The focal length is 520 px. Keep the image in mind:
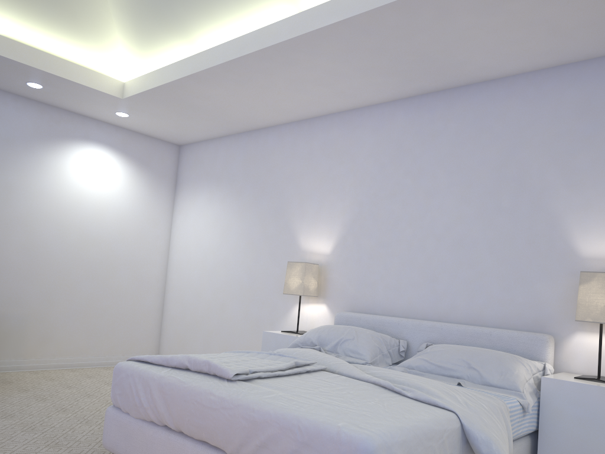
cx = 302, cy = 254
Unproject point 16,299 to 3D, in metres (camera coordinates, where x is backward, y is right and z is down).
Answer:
(-4.77, -2.61, 0.40)

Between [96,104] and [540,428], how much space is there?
444 cm

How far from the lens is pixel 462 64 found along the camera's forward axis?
11.2 ft

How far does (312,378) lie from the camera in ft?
8.32

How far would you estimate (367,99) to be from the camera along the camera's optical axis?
415 cm

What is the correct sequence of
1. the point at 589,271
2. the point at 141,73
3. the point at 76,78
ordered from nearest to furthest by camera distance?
1. the point at 589,271
2. the point at 76,78
3. the point at 141,73

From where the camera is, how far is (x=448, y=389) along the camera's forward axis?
96.3 inches

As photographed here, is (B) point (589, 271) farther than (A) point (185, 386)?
Yes

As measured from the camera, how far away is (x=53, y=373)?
4.84 meters

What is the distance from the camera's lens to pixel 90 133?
5.26 m

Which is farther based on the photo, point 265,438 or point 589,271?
point 589,271

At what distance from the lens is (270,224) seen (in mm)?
4905

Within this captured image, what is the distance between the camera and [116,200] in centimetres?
548

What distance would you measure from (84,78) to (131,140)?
1.26m

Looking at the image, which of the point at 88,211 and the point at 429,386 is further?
the point at 88,211

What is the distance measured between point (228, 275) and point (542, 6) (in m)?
3.54

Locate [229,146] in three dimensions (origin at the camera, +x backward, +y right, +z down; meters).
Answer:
(-5.44, -0.76, -1.13)

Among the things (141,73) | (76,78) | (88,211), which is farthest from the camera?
(88,211)

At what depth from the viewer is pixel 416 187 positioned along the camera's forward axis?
3903mm

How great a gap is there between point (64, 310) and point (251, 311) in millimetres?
1847

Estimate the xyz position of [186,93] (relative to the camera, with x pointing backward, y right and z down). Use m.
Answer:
(-4.34, -0.96, -1.34)

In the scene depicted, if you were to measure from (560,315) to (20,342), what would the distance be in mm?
4485

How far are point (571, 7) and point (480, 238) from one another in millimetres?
1446
